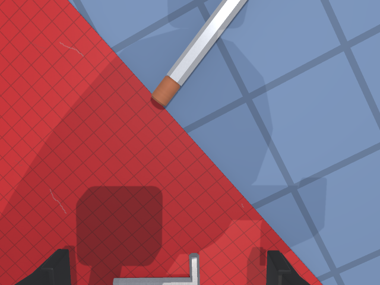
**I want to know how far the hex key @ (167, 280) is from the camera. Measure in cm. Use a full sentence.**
From the look of it, the hex key @ (167, 280) is 17.5 centimetres from the camera.

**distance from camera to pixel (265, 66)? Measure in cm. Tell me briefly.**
The camera depth at pixel (265, 66) is 16.5 centimetres.

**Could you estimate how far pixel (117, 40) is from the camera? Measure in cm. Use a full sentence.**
From where the picture was taken, pixel (117, 40) is about 16.3 centimetres away.

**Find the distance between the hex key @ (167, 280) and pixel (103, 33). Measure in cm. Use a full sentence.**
A string stretched from the hex key @ (167, 280) to pixel (103, 33) would measure 14.7 centimetres.

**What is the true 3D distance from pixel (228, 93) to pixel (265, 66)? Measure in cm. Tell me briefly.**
The distance of pixel (228, 93) from pixel (265, 66) is about 2.4 centimetres.

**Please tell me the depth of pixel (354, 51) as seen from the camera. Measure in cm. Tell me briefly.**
The depth of pixel (354, 51) is 16.3 centimetres.

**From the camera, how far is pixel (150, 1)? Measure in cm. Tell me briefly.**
From the lens, pixel (150, 1) is about 16.0 centimetres away.

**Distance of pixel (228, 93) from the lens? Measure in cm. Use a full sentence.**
The distance from the camera to pixel (228, 93) comes out to 16.7 centimetres.

